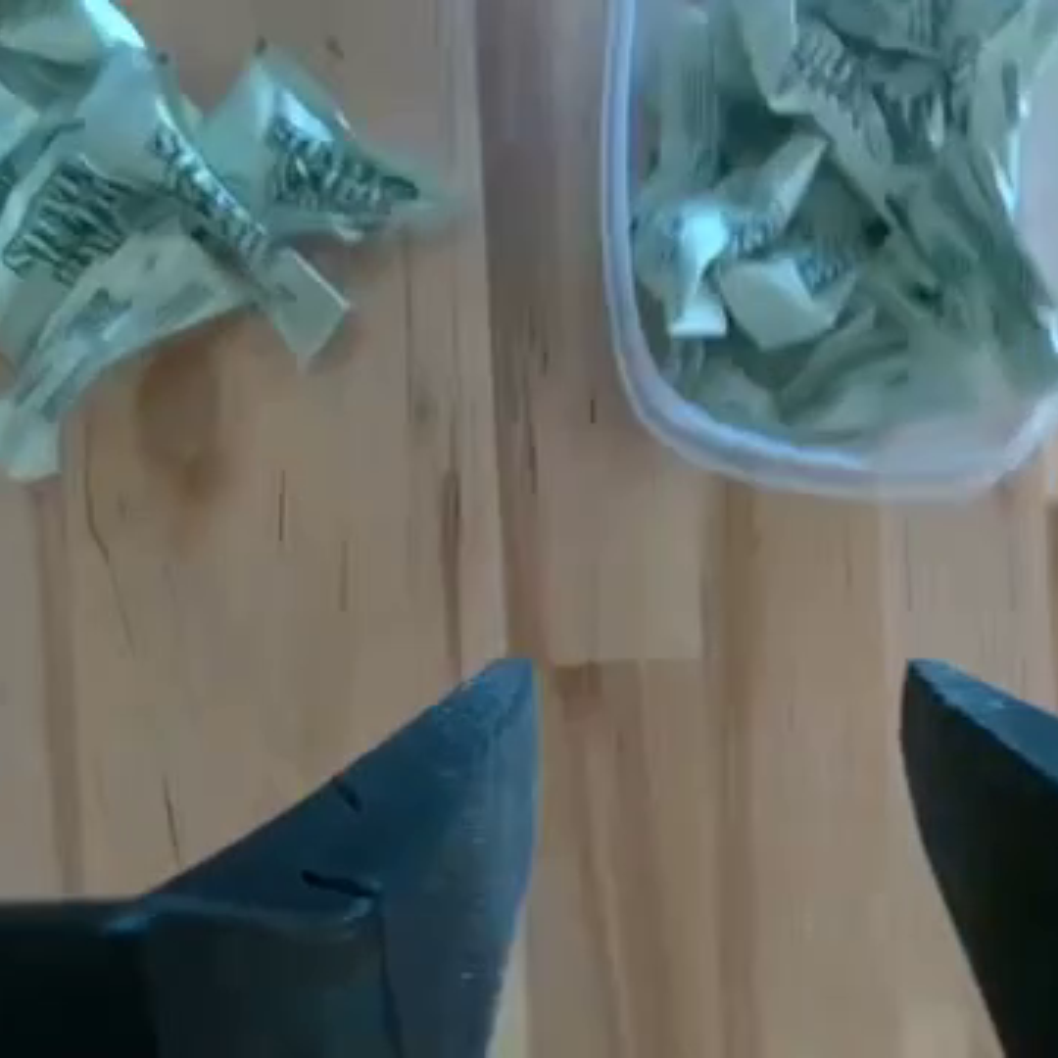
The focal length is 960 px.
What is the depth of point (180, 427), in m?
0.198
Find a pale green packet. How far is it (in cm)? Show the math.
Location: (321, 180)
Opposite edges: (226, 98), (384, 230)
Apparent size = √((384 - 226)² + (230 - 98)²) = 206 px
Real size ≈ 4.2 cm
Distance from the camera = focal length · real size / apparent size = 960 · 4.2 / 206 = 19.6 cm
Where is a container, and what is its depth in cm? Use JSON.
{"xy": [941, 456], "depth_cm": 18.3}
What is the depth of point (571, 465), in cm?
21.2
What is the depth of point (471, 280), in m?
0.209
